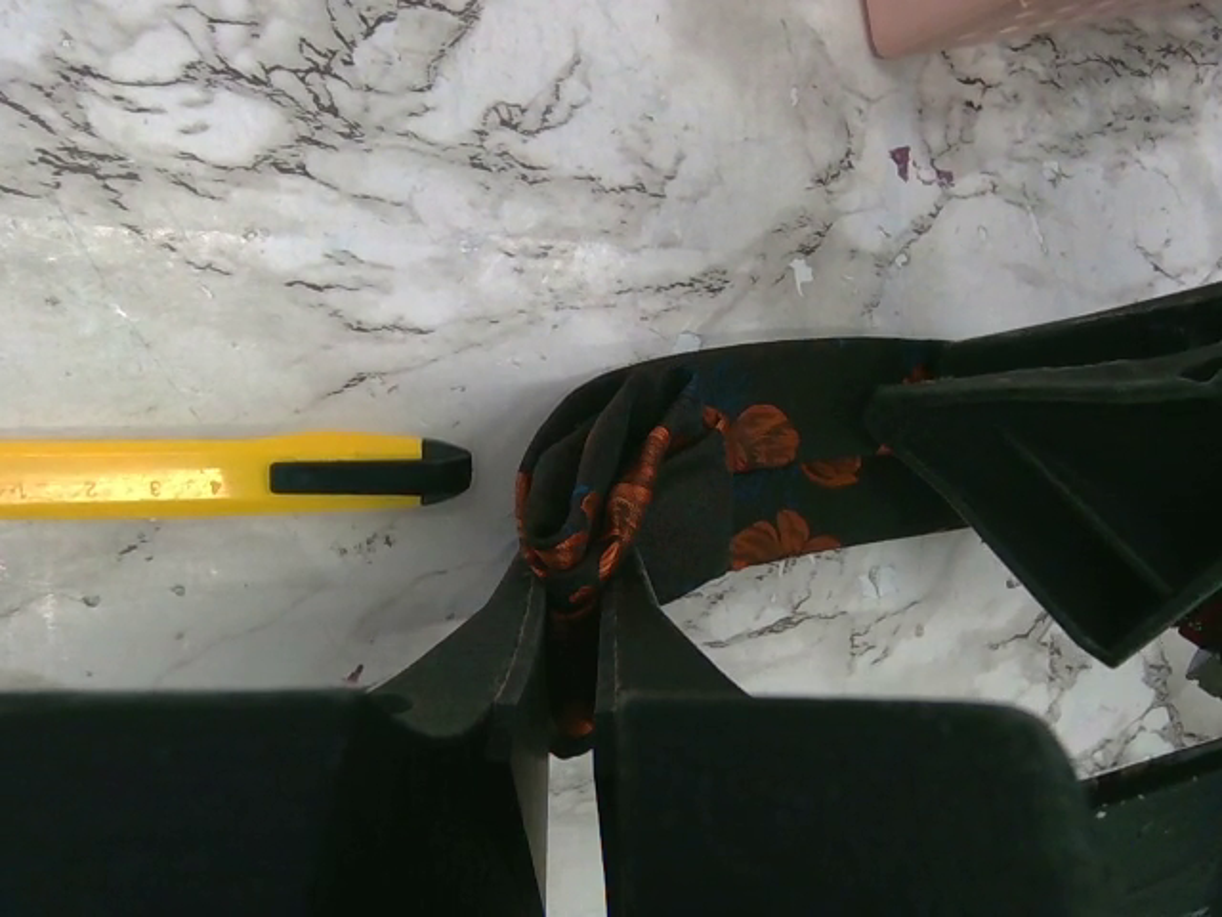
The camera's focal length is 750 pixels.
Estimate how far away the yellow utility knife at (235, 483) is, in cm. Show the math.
Actual size ≈ 1.4 cm
Edge pixels: (234, 440), (236, 514)
Size in the image = √((236 - 234)² + (514 - 440)²) = 74 px
Distance = focal length · actual size / size in the image = 750 · 1.4 / 74 = 14.2 cm
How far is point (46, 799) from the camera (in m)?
0.03
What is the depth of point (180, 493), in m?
0.14
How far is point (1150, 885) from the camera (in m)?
0.31
